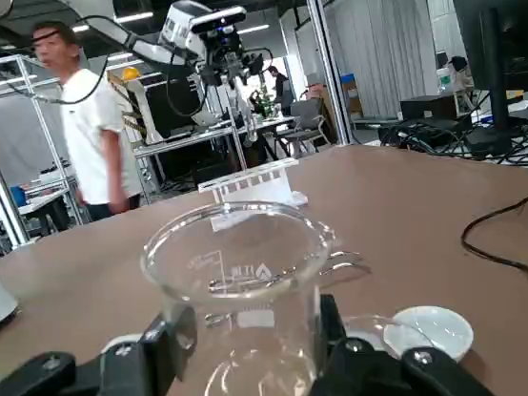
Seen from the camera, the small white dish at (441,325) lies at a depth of 31 cm.
